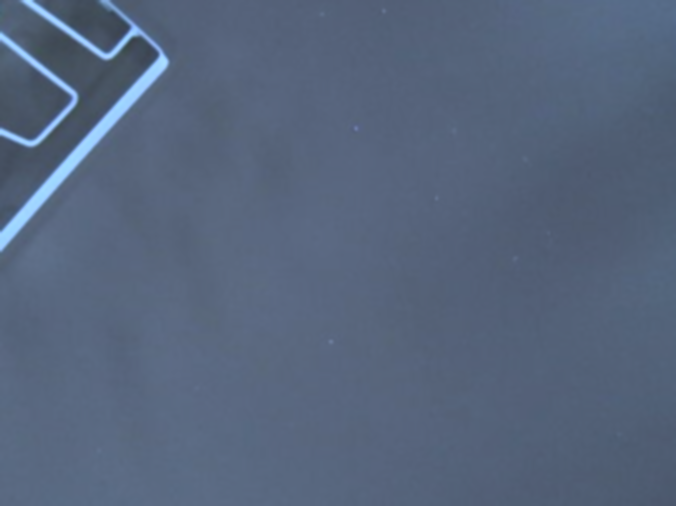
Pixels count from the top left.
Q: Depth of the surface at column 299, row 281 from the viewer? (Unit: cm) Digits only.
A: 44.9
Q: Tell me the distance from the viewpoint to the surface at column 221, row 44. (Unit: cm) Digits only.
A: 47.0
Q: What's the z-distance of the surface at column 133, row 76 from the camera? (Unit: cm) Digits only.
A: 46.9
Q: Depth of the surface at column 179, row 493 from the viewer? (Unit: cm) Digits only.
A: 43.6
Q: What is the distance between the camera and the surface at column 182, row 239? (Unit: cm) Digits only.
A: 45.6
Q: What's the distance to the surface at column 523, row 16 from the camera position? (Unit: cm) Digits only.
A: 46.3
